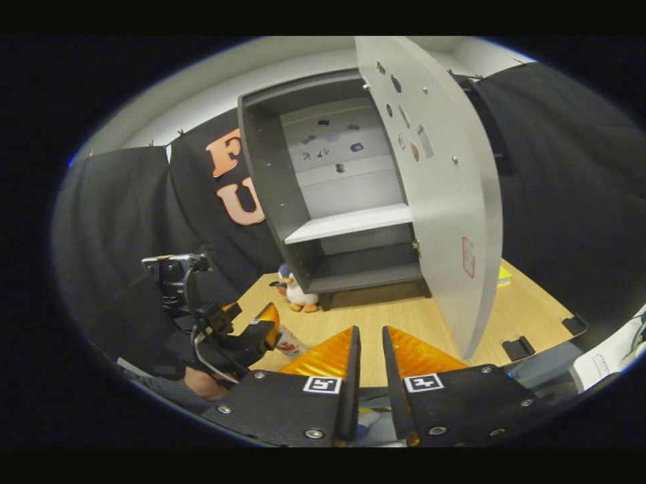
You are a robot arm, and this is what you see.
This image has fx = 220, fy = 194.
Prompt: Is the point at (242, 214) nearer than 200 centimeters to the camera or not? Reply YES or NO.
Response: YES

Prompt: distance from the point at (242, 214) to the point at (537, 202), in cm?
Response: 143.5 centimeters

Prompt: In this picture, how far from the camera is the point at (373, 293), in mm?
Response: 771 millimeters

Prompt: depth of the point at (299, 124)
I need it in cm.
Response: 73.5 centimeters

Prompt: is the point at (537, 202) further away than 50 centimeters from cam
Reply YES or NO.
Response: YES

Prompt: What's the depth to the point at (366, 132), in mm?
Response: 730 millimeters

